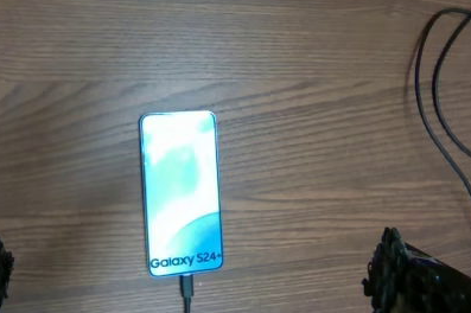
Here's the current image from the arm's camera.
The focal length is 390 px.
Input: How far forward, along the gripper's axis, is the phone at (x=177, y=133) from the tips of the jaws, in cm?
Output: 26.4
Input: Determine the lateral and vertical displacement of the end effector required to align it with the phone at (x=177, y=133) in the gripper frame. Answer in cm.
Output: left by 1.8; down by 10.6
